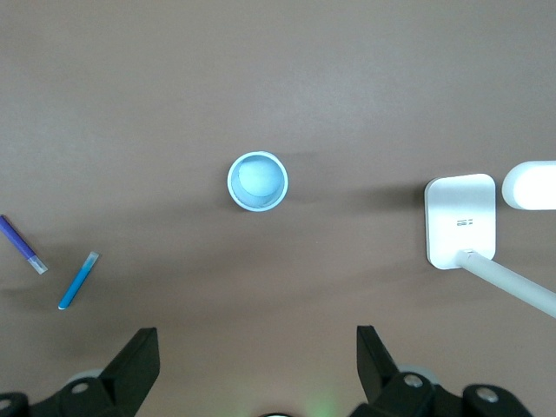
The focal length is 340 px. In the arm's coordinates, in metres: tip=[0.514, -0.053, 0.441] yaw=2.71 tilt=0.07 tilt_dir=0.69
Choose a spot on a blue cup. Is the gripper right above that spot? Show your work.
Blue cup: pixel (257, 182)
Where the gripper would land: (279, 198)
Offset right in the picture ~ -0.037 m
Offset up in the picture ~ 0.030 m
Picture right, in the arm's axes = (cos(yaw), sin(yaw)) = (cos(2.71), sin(2.71)) = (-0.908, 0.418)
Picture up, in the arm's axes = (-sin(yaw), cos(yaw)) = (-0.418, -0.908)
Move = offset right * picture right + offset up * picture up = -0.037 * (-0.908, 0.418) + 0.030 * (-0.418, -0.908) = (0.021, -0.043) m
Target = tip + move = (0.514, -0.053) + (0.021, -0.043) = (0.535, -0.096) m
Length of the move = sqrt(0.021**2 + (-0.043)**2) = 0.048 m
Lined up (within 0.02 m)? 0.048 >= 0.02, so no
